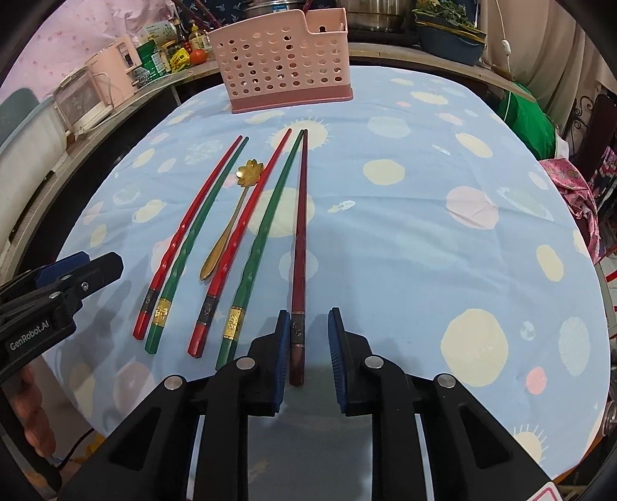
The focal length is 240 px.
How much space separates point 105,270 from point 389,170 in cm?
22.8

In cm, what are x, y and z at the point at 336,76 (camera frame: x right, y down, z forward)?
(3.6, -24.6, 25.1)

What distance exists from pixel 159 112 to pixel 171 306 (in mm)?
746

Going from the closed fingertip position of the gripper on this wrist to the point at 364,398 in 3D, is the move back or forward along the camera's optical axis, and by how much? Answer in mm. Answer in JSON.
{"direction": "back", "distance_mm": 65}

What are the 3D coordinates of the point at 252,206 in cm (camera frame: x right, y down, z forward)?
(-4.5, -4.1, 18.0)

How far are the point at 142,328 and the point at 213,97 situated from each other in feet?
1.580

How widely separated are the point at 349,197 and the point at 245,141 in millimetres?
153

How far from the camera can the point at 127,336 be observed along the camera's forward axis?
13.4cm

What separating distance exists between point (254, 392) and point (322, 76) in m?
0.344

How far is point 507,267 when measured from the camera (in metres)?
0.125

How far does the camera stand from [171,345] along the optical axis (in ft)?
0.421

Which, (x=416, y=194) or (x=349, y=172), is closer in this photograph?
(x=416, y=194)

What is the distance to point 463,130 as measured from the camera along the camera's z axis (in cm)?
21.9

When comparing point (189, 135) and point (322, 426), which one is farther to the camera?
point (189, 135)

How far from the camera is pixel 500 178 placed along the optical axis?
170mm

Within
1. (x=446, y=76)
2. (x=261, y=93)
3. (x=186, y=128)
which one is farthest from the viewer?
(x=446, y=76)

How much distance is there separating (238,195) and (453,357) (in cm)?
19.7

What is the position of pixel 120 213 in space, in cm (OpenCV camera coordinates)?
(-23.0, -5.5, 21.7)

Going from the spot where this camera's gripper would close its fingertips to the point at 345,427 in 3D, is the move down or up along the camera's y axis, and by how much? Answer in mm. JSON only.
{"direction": "down", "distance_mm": 47}

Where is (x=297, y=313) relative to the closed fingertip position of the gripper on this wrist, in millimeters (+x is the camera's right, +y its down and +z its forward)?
(-8, -6, 1)

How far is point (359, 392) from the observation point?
0.220 ft

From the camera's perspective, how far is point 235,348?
0.406 feet

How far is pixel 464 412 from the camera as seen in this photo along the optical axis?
0.050 metres

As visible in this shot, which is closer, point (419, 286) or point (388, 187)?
point (419, 286)

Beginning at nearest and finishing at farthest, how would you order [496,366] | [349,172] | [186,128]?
[496,366], [349,172], [186,128]

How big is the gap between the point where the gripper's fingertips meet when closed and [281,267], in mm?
42

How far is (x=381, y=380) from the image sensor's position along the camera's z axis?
67 millimetres
